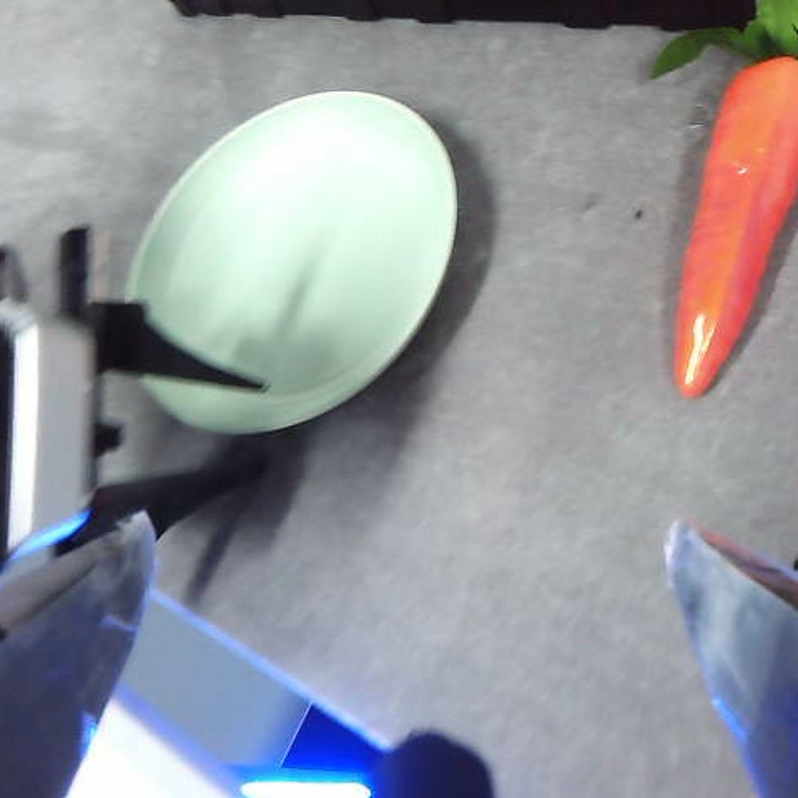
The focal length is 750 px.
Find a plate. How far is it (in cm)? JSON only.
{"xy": [306, 231], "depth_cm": 42.6}
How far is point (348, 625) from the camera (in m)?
0.331
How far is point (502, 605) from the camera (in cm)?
30.7
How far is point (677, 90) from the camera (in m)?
0.359
